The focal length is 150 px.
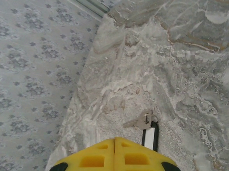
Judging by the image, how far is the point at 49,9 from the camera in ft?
1.406

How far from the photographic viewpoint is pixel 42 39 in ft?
1.407

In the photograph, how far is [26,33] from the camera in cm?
40.7

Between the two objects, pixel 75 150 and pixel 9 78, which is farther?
pixel 9 78

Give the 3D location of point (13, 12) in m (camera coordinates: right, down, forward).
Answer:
(-0.259, -0.188, 0.388)

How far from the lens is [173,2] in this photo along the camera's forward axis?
8.69 inches

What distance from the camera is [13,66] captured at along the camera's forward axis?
40.1cm

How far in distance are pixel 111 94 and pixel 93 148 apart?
0.194m

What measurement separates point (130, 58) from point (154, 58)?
2.23 inches

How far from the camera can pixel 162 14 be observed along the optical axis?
23.1cm

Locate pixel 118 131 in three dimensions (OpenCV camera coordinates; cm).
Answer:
(0.6, 6.7, 22.0)

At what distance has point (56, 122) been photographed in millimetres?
475

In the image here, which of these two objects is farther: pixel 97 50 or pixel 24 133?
pixel 24 133

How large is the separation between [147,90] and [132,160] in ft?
0.452

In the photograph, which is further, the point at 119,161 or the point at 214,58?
the point at 214,58

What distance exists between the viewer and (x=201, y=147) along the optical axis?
12.7cm

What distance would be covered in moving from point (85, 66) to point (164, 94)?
0.295 meters

